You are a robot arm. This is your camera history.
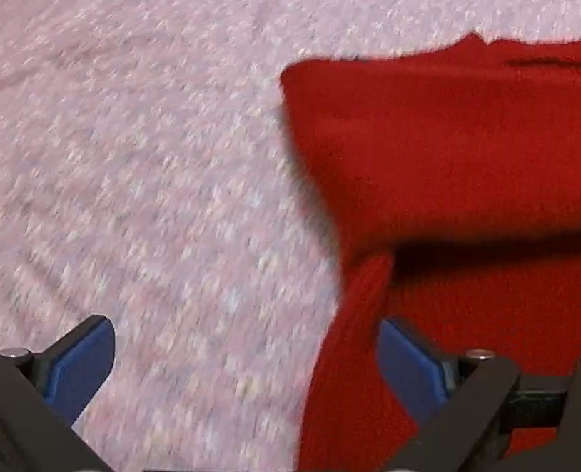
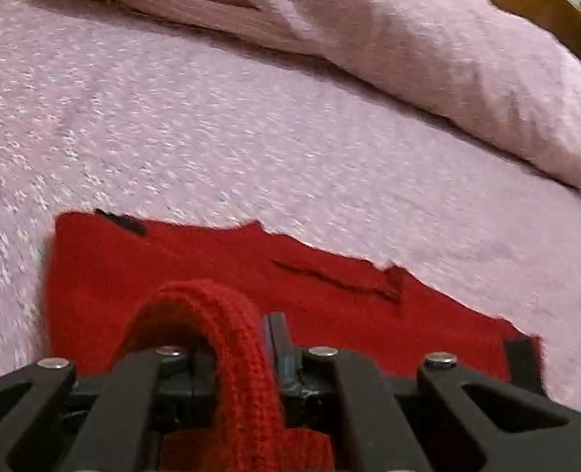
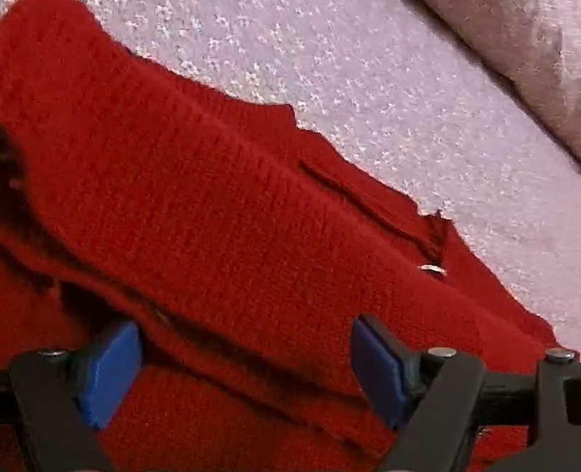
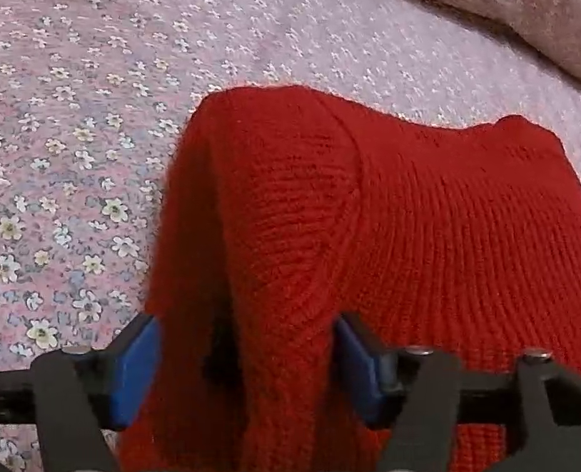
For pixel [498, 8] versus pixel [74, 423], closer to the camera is pixel [74, 423].
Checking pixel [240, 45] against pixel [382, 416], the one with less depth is pixel [382, 416].
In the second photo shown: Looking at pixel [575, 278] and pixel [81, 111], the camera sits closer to pixel [81, 111].
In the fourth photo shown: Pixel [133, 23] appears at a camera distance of 329 millimetres.
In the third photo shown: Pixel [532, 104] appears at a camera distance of 703 millimetres.
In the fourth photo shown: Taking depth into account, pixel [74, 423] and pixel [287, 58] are 350 millimetres apart.
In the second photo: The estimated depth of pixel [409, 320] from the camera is 443 millimetres.
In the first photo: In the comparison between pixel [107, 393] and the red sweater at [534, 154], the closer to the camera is pixel [107, 393].
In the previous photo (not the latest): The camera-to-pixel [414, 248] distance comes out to 341 millimetres.
